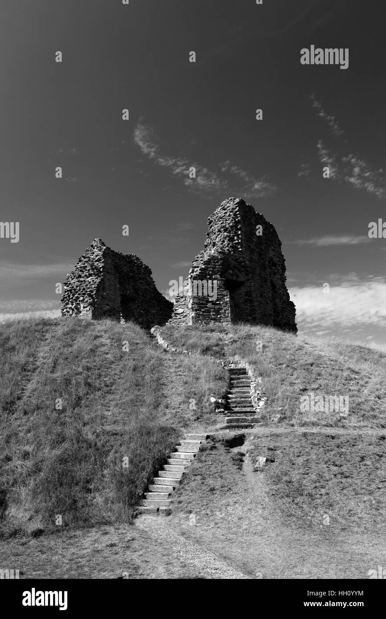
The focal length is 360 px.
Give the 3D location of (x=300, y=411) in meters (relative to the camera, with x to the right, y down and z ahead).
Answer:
(3.75, 3.58, 12.69)

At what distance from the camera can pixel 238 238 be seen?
956 inches

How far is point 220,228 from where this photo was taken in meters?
25.0

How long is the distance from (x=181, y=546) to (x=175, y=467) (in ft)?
10.6

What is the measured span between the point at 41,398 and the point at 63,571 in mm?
7912

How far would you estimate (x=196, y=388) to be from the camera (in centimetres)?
1456

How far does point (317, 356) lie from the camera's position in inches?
656

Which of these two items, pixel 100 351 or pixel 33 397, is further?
pixel 100 351

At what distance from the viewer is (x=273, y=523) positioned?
777 cm

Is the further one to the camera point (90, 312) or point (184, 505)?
point (90, 312)

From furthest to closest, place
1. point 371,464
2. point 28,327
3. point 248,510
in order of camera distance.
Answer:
point 28,327
point 371,464
point 248,510

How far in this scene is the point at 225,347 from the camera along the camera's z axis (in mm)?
18500

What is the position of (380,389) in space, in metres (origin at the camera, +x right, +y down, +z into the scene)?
(7.35, 3.15, 14.20)

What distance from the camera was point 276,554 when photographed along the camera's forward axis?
635cm

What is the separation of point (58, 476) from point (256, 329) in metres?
13.4

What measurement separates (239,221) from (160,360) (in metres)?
12.2

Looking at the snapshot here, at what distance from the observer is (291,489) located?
8.78 metres

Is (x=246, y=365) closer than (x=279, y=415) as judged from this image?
No

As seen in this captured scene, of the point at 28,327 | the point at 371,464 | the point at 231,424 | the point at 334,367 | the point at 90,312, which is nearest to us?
the point at 371,464

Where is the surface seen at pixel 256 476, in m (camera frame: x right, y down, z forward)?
(1.65, 4.30, 9.33)

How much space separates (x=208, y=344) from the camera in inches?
726

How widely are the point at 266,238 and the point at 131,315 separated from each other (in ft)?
39.9

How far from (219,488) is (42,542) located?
409 cm
